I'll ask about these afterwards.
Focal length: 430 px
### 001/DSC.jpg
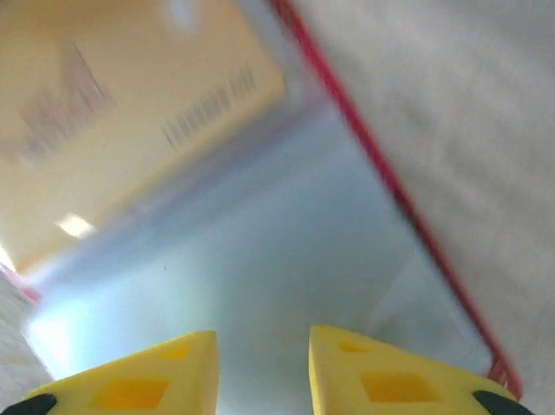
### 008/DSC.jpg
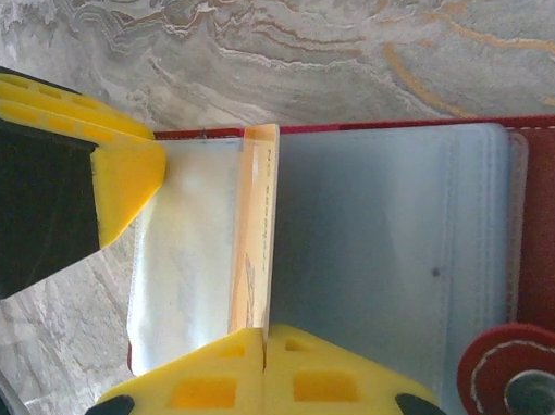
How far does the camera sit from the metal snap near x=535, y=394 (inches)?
3.3

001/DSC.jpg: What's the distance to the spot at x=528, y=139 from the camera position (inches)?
3.7

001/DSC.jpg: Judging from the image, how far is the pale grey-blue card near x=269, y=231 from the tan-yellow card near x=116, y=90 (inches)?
2.0

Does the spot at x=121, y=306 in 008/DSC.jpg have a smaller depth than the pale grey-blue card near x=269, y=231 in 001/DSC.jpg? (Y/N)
N

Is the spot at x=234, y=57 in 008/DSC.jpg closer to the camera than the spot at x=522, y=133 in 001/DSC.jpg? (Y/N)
N

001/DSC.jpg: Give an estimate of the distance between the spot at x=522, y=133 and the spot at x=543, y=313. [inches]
1.7

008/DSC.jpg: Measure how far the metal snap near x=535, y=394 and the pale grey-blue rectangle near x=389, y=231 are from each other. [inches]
1.7

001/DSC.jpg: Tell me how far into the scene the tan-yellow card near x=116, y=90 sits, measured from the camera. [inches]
4.0

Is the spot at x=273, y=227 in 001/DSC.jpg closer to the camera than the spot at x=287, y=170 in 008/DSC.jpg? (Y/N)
Y

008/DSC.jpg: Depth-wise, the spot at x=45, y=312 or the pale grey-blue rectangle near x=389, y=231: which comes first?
pale grey-blue rectangle near x=389, y=231

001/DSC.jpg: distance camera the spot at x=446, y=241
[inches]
4.0

